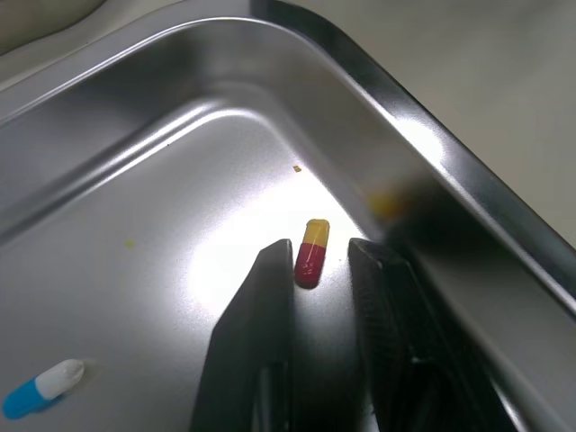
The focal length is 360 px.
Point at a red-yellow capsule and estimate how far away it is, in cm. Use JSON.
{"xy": [312, 251], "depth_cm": 9.7}
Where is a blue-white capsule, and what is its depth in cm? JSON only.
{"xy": [40, 389], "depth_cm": 8.9}
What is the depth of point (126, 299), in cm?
10.0
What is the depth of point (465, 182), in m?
0.082
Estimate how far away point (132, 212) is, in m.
0.109
